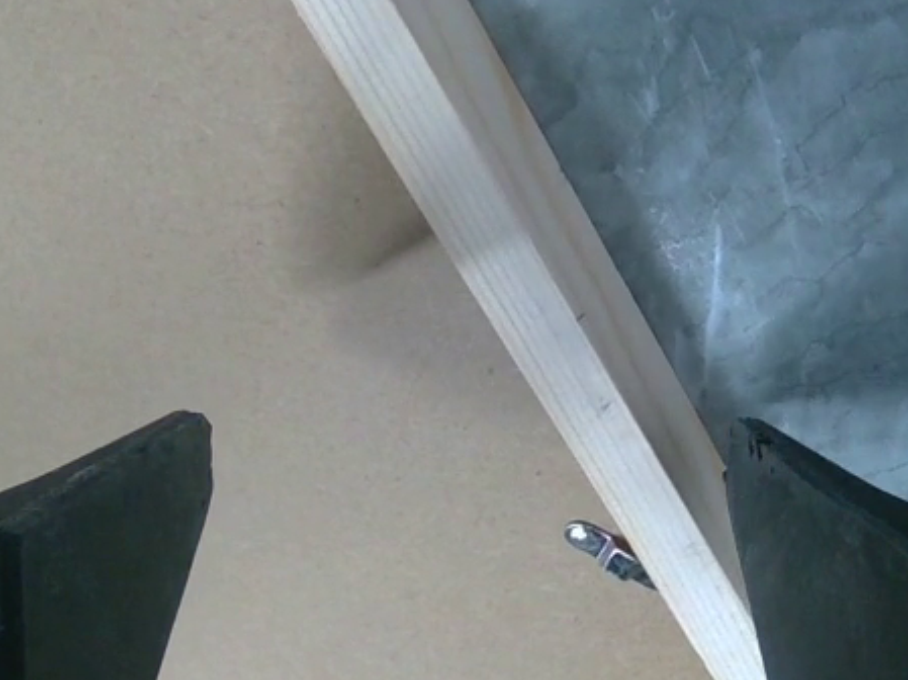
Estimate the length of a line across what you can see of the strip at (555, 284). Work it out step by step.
True size ≈ 2.3 cm
Edges: (492, 324), (605, 254)
Size in pixels = √((605 − 492)² + (324 − 254)²) = 133 px
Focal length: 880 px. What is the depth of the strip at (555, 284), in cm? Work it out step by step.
Distance from the camera = focal length × true size ÷ size in pixels = 880 × 2.3 ÷ 133 = 15.2 cm
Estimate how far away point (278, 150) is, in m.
0.160
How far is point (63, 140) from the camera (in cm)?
17.9
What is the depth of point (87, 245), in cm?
19.4
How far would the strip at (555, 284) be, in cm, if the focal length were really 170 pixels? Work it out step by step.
Distance from the camera = focal length × true size ÷ size in pixels = 170 × 2.3 ÷ 133 = 2.9 cm
